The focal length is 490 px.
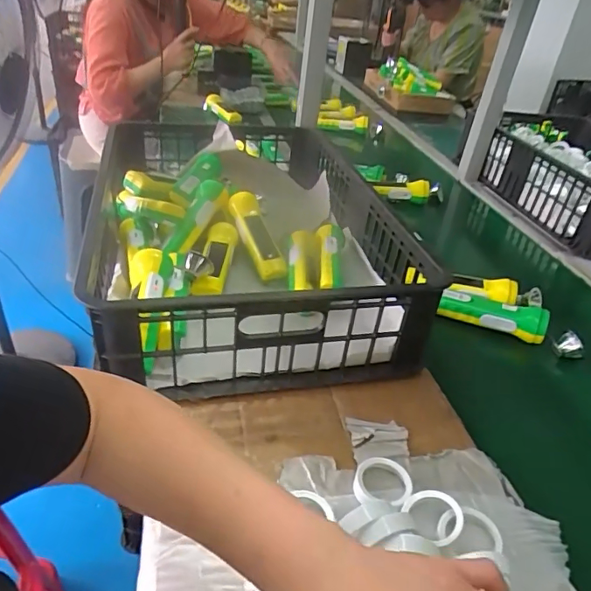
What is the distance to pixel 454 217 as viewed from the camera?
125.3 cm

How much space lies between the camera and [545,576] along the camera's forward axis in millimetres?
410

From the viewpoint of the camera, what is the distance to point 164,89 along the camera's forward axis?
5.419 ft

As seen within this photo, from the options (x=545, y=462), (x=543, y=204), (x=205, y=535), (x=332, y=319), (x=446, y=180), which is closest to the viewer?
(x=205, y=535)

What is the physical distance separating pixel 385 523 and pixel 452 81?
216.8cm

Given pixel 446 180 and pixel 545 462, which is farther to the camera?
pixel 446 180

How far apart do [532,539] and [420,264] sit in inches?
12.35

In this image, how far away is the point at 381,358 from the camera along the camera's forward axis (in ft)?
1.920

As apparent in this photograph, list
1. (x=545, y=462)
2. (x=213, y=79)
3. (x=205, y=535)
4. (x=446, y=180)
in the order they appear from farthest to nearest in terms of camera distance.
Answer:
(x=213, y=79) → (x=446, y=180) → (x=545, y=462) → (x=205, y=535)

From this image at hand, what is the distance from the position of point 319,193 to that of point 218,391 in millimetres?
538

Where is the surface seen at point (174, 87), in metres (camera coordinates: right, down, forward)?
(-0.403, -0.691, 1.619)

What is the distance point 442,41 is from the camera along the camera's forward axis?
2.301 metres

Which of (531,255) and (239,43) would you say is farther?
(239,43)

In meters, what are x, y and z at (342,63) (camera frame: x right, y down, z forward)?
(0.240, -1.190, 2.494)

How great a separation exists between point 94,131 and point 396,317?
1468 millimetres

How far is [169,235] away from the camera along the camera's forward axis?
0.708 metres

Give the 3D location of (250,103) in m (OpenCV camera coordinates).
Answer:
(-0.143, -0.608, 1.542)

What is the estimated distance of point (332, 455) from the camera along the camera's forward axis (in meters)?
0.491

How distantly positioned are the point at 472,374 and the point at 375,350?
1.393 feet

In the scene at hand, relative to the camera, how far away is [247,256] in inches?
28.85

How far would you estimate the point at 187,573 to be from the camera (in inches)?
14.87

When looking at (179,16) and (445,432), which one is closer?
(445,432)

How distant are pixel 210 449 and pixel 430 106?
169.0 cm
